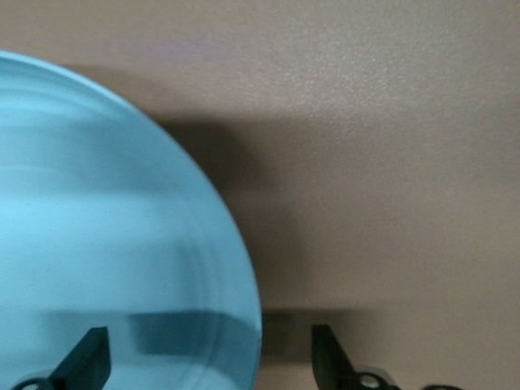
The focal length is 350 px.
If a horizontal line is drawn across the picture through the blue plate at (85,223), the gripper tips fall below it.
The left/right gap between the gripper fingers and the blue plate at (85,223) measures 54 mm left.
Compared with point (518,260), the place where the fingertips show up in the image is lower.
